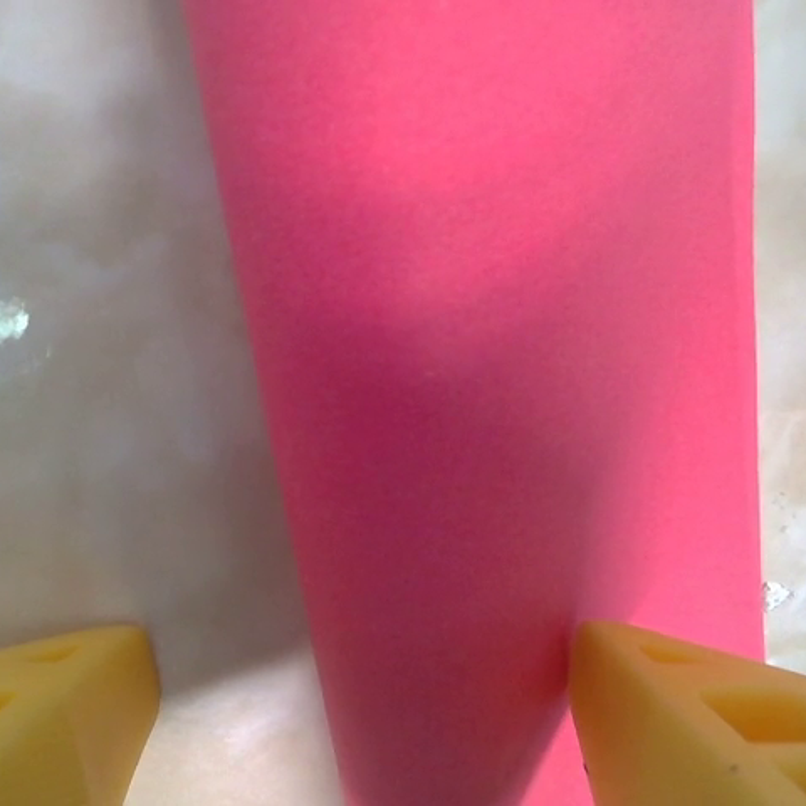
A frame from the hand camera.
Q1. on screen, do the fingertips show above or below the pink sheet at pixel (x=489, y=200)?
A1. The fingertips appear below the pink sheet at pixel (x=489, y=200) in the photo.

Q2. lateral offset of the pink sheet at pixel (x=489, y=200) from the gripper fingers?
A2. Should be 1.7 cm right.

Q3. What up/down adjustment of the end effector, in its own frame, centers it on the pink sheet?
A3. Approximately 5.9 cm up.

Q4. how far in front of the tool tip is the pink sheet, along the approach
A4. The pink sheet: 2.0 cm.

